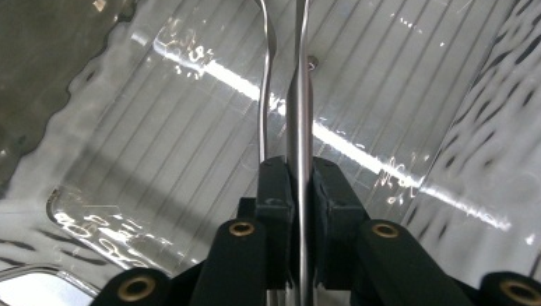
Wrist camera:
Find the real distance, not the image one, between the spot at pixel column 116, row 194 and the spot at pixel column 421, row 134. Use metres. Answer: About 0.150 m
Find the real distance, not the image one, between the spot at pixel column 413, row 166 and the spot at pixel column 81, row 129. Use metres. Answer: About 0.162 m
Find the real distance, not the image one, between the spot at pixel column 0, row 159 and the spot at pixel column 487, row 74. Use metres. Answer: About 0.224 m
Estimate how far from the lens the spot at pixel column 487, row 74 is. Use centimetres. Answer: About 14.4 cm
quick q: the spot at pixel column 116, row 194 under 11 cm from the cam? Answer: No
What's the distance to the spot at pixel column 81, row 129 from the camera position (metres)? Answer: About 0.148 m
